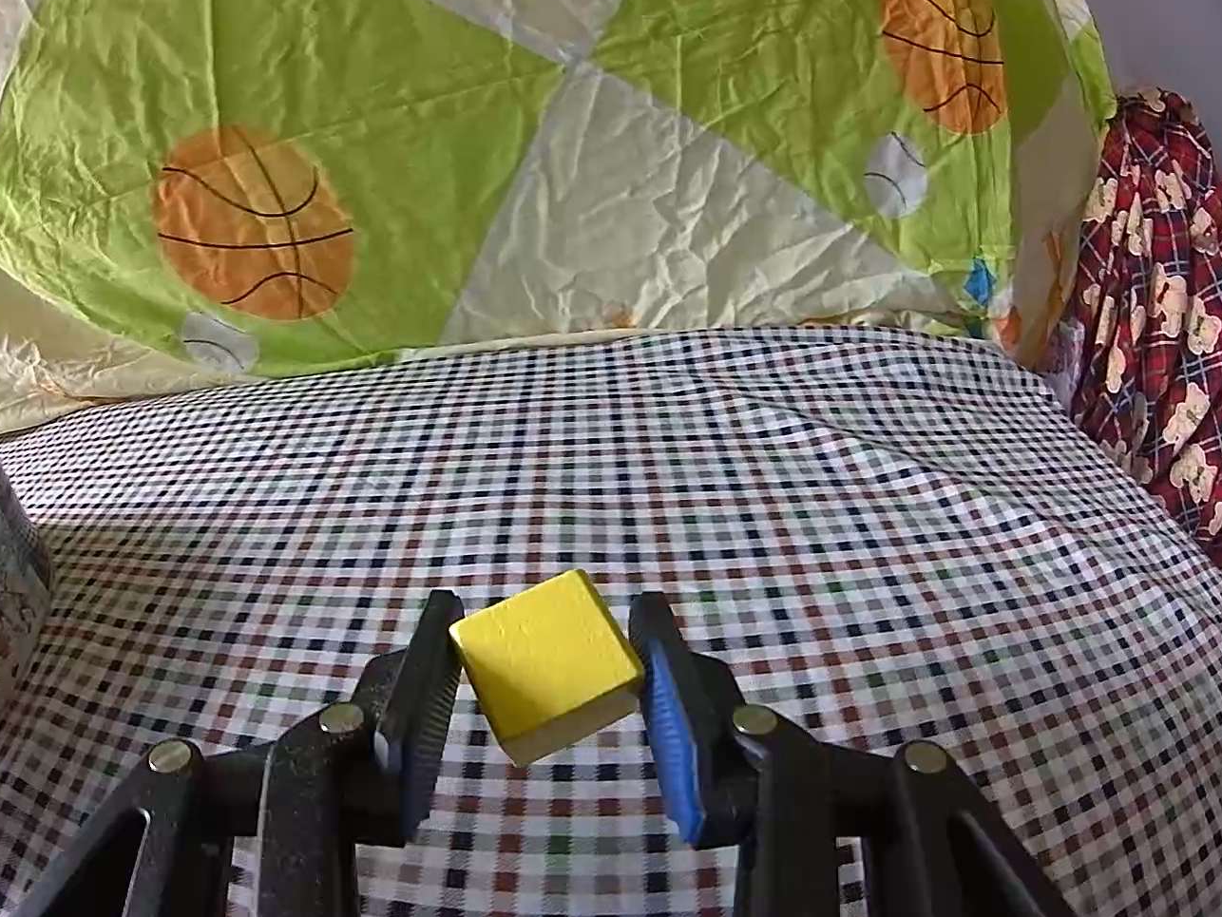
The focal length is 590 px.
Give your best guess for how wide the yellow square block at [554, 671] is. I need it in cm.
2.8 centimeters
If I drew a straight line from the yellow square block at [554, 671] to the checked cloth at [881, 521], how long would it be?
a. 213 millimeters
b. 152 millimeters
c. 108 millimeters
a.
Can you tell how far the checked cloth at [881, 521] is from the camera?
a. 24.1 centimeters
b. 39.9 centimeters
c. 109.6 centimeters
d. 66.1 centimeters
a.
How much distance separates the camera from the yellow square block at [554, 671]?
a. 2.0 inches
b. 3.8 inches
b.
